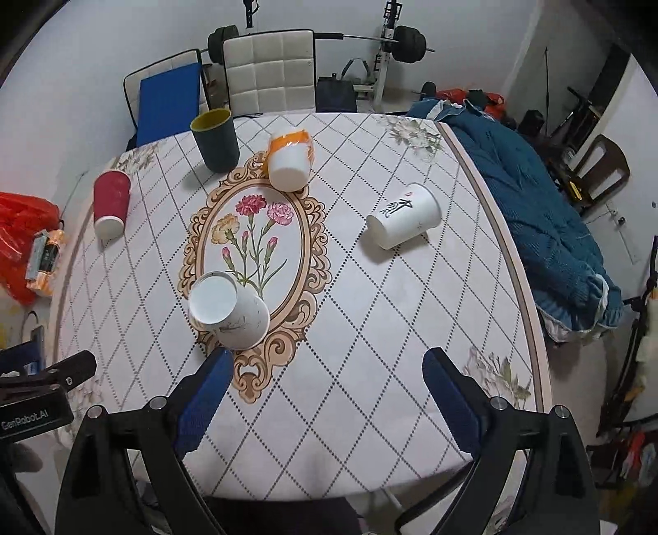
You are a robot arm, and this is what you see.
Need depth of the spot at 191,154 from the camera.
approximately 43.8 cm
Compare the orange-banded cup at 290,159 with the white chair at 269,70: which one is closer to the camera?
the orange-banded cup
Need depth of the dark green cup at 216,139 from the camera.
approximately 32.7 cm
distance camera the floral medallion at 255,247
approximately 35.2 cm
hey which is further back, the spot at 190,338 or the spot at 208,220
the spot at 208,220
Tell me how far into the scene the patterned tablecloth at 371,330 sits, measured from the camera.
approximately 31.3 cm
